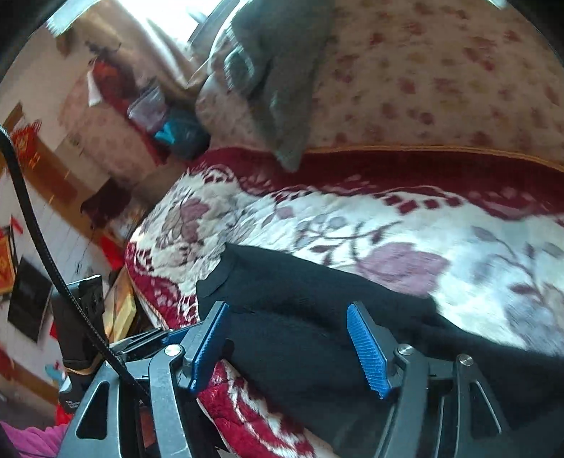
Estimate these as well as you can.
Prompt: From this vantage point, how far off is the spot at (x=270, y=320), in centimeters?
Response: I'd estimate 21 centimeters.

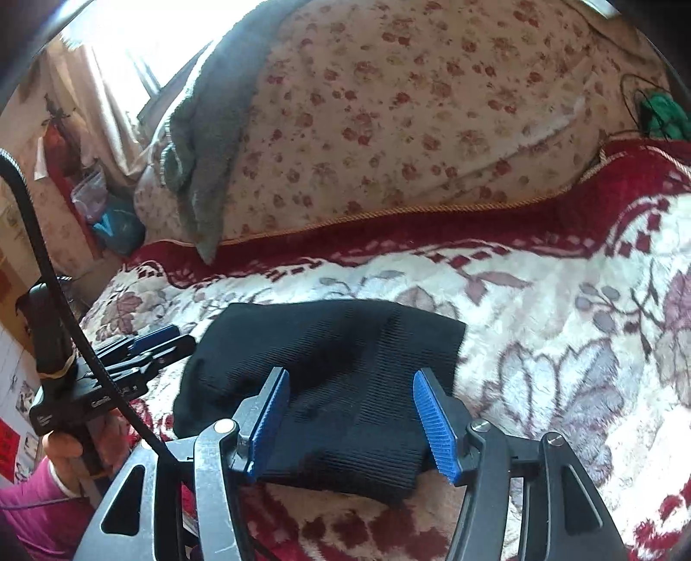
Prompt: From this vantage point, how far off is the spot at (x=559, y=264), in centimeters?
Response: I'd estimate 23 centimeters.

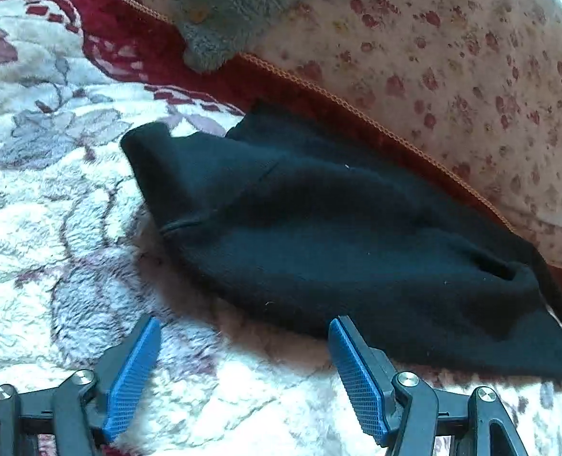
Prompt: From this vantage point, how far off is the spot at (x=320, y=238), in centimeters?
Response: I'd estimate 16 centimeters.

